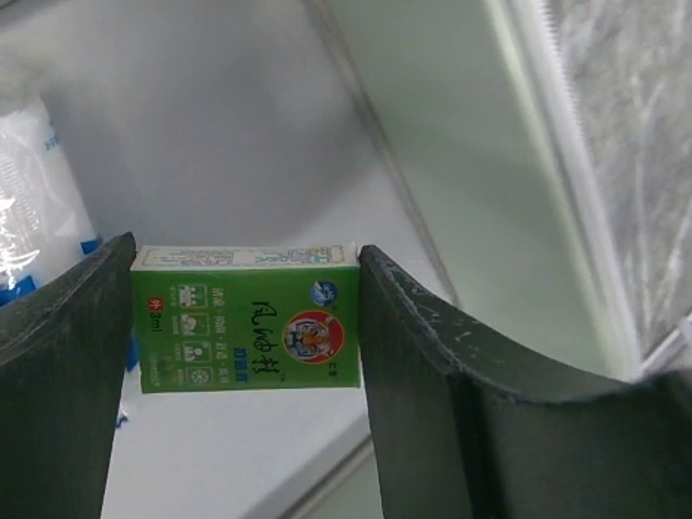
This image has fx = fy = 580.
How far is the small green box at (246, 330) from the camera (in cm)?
14.1
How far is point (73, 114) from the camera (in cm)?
16.7
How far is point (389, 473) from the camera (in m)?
0.102
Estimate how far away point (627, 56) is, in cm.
28.5
